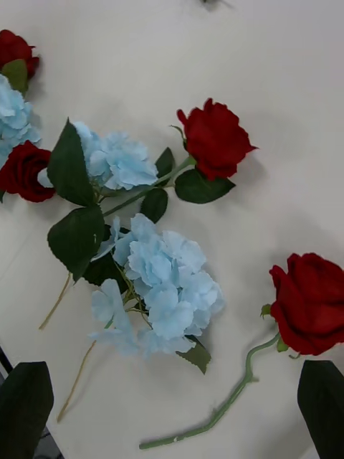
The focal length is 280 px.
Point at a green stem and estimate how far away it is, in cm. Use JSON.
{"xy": [249, 374], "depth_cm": 29.5}
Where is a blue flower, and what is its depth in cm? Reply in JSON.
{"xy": [14, 125], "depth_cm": 45.6}
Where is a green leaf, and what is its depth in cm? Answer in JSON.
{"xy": [75, 239], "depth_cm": 32.0}
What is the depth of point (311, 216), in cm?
29.5
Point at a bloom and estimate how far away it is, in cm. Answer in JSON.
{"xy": [216, 140], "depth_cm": 28.2}
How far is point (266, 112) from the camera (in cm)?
33.0
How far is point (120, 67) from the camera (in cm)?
43.7
